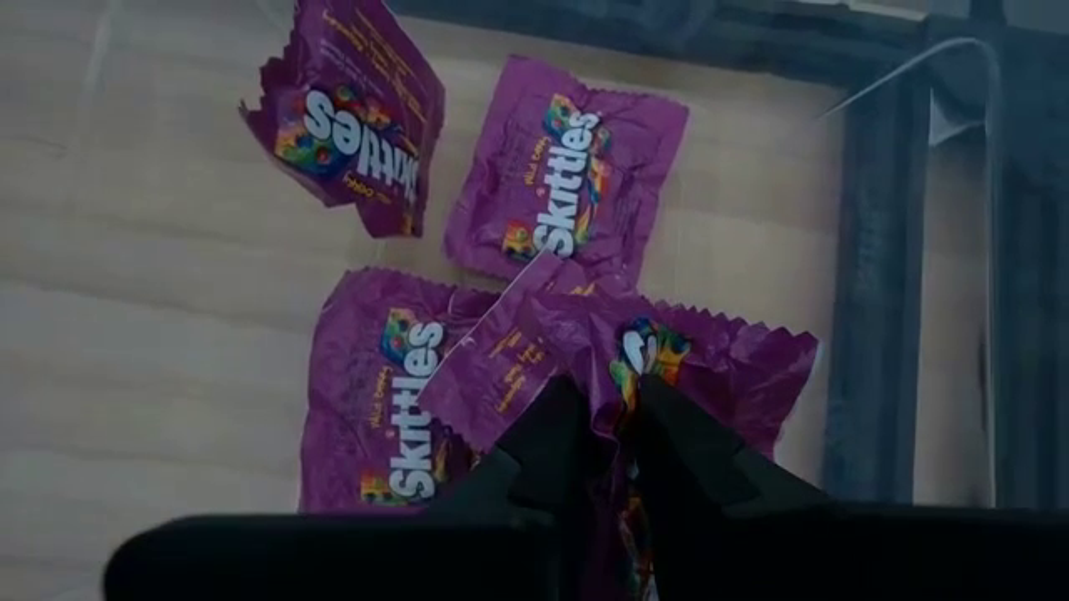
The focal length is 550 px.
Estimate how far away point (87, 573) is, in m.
0.184
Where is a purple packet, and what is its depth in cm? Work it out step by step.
Position in the image: (577, 147)
Edges: (475, 154), (655, 211)
Span in pixels = √((655 − 475)² + (211 − 154)²) = 189 px
True span ≈ 6.9 cm
Distance = focal length × true span / span in pixels = 550 × 6.9 / 189 = 20.1 cm
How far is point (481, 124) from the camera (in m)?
0.211
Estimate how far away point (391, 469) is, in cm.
17.9
